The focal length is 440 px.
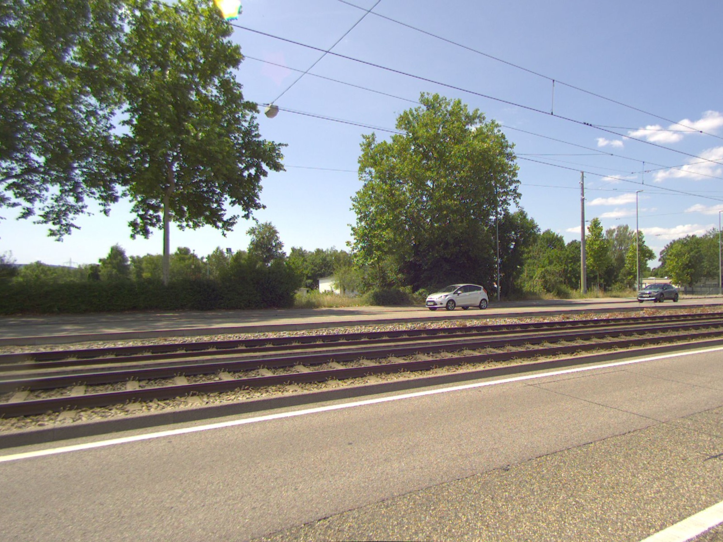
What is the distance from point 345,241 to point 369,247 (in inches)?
69.4

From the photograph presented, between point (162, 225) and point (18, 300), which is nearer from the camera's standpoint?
point (18, 300)

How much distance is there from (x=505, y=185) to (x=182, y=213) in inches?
914

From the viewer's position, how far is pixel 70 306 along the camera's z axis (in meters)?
21.0

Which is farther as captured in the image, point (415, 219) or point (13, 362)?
point (415, 219)

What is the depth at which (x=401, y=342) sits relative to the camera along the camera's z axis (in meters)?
10.2

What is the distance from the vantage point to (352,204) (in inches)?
1213

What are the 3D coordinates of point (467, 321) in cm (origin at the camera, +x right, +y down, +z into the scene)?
(368, 168, 1510)

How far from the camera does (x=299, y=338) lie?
11.6 meters

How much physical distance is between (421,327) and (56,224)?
19967mm

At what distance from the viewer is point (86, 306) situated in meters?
21.4

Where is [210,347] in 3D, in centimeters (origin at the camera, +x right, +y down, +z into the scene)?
(-343, 169, 1033)

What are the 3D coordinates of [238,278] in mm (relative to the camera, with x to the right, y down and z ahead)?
(-6983, 415, 25813)

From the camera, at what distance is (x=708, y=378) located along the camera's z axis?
6393 mm

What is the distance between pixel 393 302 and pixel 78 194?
18.1 meters

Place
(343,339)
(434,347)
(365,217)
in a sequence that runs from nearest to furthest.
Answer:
1. (434,347)
2. (343,339)
3. (365,217)

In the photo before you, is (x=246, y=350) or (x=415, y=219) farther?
(x=415, y=219)

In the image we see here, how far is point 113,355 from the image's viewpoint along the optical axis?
961cm

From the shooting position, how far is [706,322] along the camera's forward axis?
15.4 m

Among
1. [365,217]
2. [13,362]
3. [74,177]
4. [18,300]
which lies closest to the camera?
[13,362]

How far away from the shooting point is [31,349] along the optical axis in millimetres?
9000

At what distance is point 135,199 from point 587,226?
1696 inches

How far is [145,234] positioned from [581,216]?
129ft
